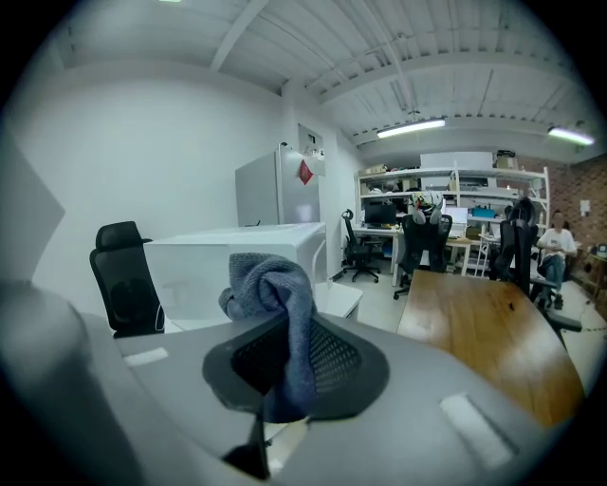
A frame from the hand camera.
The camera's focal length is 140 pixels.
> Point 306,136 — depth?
59 inches.
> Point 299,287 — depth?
4 inches.
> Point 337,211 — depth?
83 inches.
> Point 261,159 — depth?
36 inches.
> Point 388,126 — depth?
88 inches.
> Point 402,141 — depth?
94 inches.
